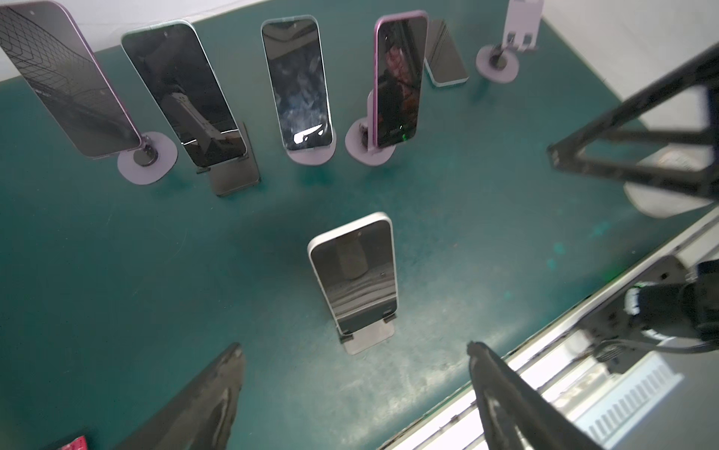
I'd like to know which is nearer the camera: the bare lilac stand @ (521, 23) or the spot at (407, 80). The spot at (407, 80)
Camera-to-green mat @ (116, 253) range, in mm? 350 millimetres
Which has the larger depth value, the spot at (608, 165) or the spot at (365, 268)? The spot at (365, 268)
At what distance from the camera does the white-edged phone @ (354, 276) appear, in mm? 229 millimetres
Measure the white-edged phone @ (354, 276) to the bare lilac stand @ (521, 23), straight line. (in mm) 487 millimetres
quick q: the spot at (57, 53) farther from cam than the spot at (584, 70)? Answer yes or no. No
